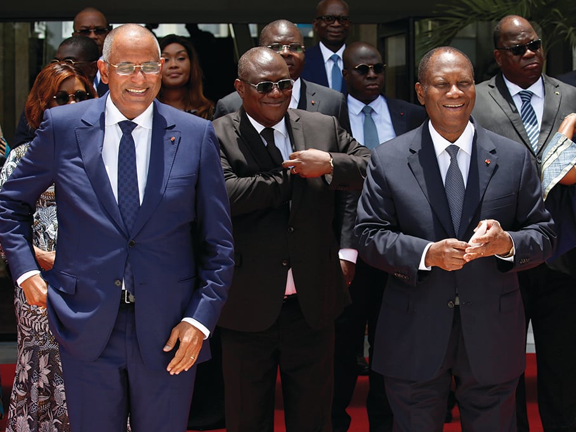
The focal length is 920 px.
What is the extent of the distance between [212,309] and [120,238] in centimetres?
42

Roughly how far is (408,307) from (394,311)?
87mm

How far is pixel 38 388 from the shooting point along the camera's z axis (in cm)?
459

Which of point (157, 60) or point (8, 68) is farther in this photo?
point (8, 68)

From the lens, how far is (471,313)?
12.3ft

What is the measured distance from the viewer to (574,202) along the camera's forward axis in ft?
16.1

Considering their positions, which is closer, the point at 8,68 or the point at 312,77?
the point at 312,77

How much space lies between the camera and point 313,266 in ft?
14.0

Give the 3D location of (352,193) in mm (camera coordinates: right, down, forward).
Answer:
(321, -114, 4576)

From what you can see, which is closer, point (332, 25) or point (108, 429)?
point (108, 429)

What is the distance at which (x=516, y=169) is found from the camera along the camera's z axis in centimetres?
389

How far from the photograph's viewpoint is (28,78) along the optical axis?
7.89 m

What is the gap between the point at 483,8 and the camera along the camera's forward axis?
24.5 ft

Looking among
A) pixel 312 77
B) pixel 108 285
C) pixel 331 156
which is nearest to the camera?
pixel 108 285

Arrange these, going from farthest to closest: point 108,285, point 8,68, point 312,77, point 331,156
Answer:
1. point 8,68
2. point 312,77
3. point 331,156
4. point 108,285

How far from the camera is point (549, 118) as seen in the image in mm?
5049

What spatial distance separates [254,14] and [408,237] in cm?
504

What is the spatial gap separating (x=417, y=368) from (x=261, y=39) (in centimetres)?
251

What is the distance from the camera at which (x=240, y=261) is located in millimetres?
4269

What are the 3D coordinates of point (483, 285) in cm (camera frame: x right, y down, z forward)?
(81, 29, 379)

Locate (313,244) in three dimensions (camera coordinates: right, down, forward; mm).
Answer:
(120, 134, 4290)

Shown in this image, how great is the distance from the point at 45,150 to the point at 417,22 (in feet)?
17.4

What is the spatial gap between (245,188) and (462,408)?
4.43 feet
